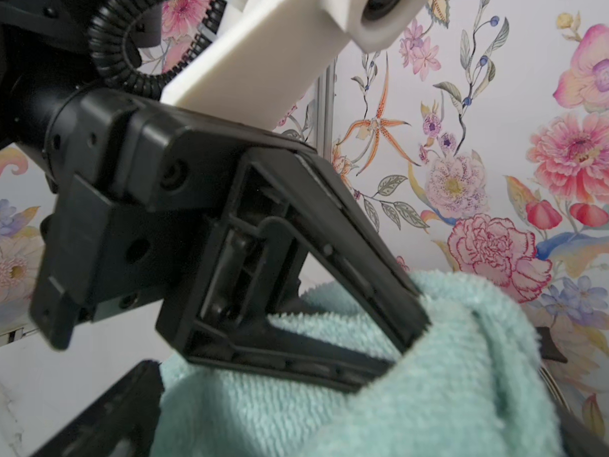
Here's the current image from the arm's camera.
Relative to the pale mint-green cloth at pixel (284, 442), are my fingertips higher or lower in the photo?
higher

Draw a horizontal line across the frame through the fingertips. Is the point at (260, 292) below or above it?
above

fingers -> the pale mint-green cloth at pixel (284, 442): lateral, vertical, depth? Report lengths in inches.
left 0.4 inches, then down 0.4 inches, then back 0.4 inches

